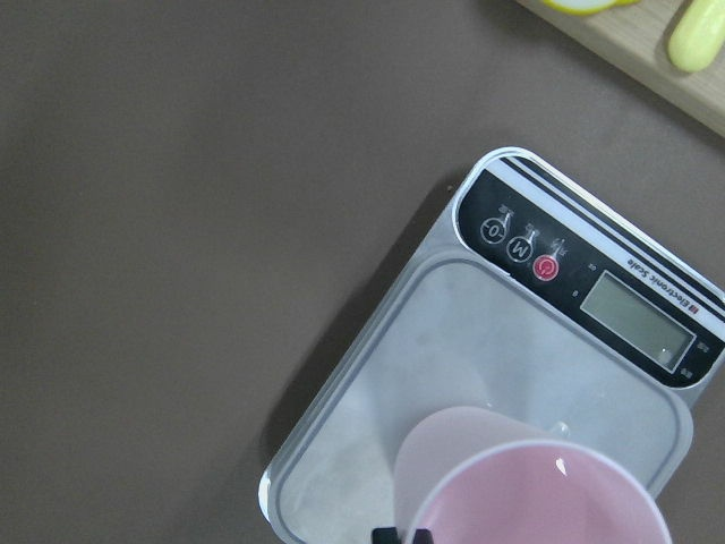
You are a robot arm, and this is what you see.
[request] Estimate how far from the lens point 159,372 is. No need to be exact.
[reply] 253 millimeters
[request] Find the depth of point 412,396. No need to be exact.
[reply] 221 millimeters
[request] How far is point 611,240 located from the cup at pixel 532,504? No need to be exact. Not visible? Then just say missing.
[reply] 119 millimeters
